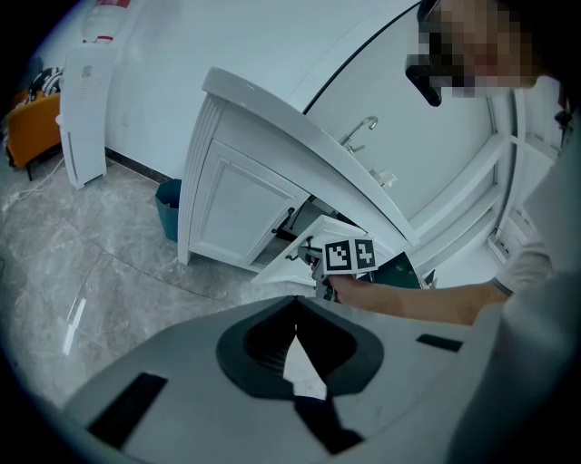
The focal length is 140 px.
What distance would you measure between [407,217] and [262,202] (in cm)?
167.1

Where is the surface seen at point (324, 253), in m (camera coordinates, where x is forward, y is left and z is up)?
(0.260, -0.061, -0.043)

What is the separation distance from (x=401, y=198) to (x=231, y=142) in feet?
4.867

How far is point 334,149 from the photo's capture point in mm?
267

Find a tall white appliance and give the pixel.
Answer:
[84, 113]

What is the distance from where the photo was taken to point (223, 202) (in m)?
0.384

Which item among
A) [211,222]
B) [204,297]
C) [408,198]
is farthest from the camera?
[408,198]

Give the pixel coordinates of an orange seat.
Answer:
(32, 128)

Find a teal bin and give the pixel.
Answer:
(170, 207)

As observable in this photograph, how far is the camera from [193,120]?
21.39 inches

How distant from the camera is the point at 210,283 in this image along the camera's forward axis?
64.0 centimetres

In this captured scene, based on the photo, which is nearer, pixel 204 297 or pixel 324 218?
pixel 324 218

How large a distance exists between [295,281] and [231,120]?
0.769 m

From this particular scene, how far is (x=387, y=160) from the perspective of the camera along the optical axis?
87.2 centimetres

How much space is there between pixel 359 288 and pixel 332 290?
65 mm

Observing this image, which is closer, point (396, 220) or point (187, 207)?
point (187, 207)

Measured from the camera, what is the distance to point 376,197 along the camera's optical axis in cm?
36.7

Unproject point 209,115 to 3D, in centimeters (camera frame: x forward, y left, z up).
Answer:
(21.2, 17.8, 24.7)

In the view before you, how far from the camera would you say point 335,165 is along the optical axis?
0.970ft

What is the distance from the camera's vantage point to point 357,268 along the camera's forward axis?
21.3 cm
